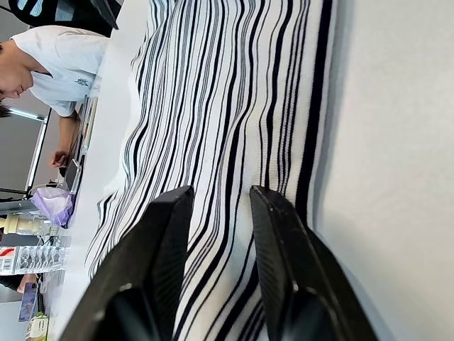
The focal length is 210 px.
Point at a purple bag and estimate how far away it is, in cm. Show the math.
Position in the image: (51, 202)
Edge pixels: (46, 217), (58, 188)
Size in the image = sqrt((58 - 46)^2 + (217 - 188)^2) = 31 px
Real size: about 8.6 cm
Distance from the camera = focal length * real size / size in the image = 210 * 8.6 / 31 = 58.3 cm
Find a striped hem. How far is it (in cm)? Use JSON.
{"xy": [234, 128], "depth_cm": 12.4}
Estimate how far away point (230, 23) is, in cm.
15.2
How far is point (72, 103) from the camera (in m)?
1.00
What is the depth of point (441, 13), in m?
0.07
